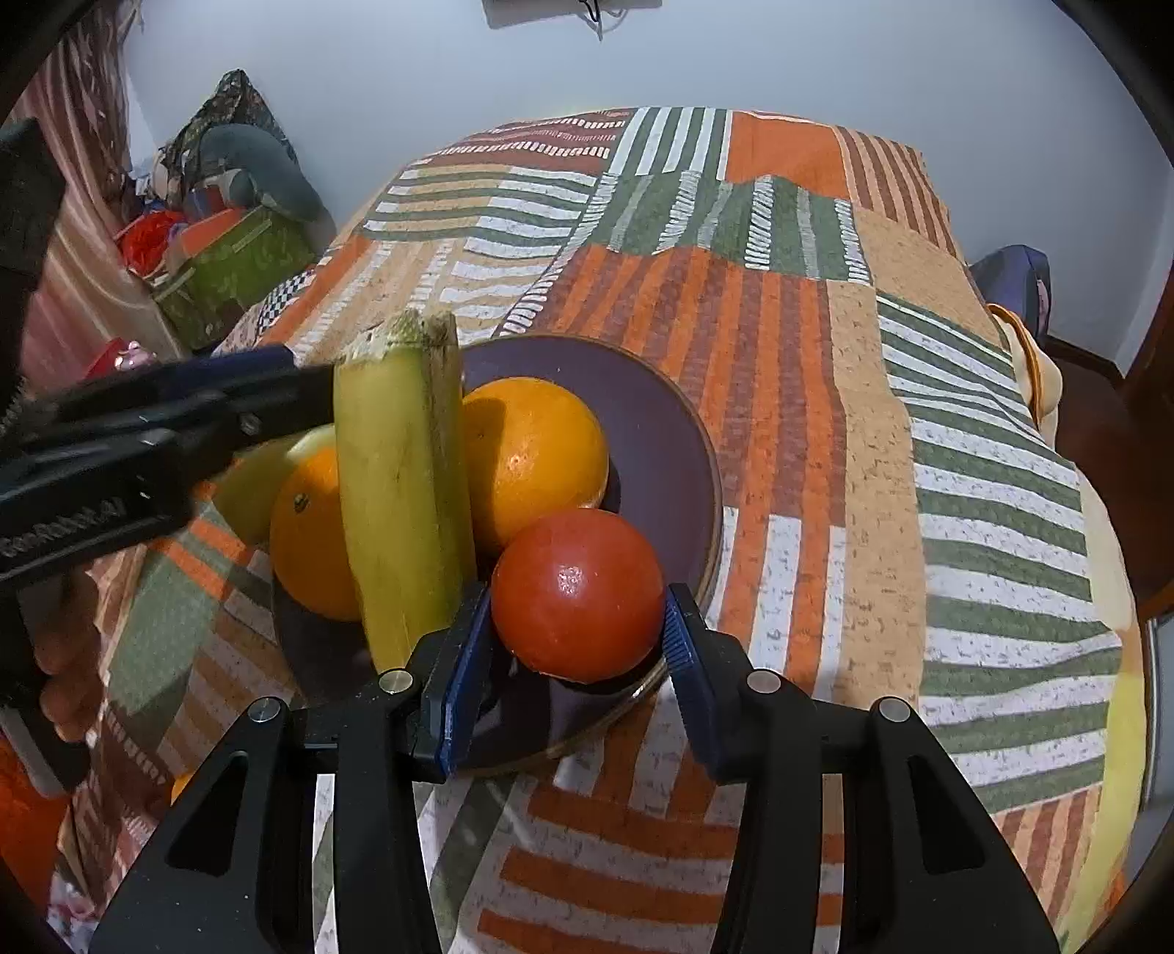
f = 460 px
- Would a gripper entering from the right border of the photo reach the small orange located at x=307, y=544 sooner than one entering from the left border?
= no
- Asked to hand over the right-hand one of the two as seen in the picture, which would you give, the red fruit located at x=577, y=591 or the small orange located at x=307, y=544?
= the red fruit
